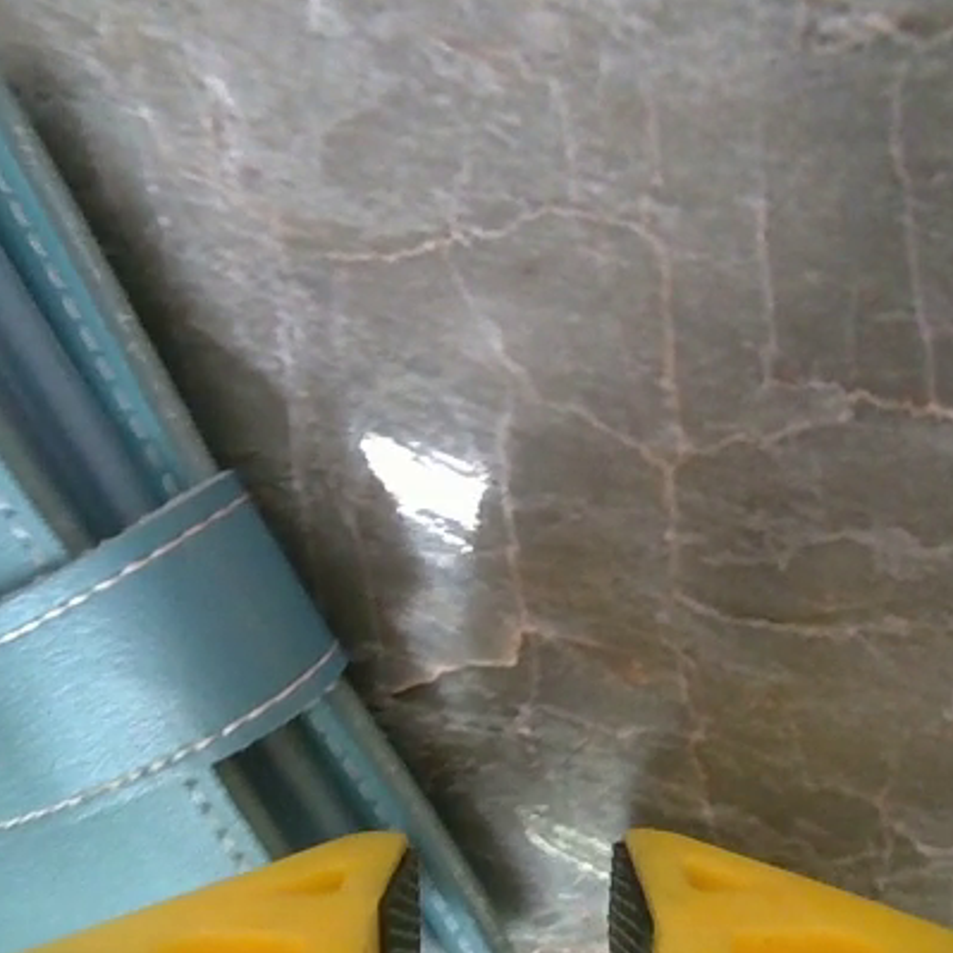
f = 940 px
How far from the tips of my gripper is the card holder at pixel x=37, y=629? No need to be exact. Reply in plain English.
Right now, the card holder is 2 inches from the gripper tips.

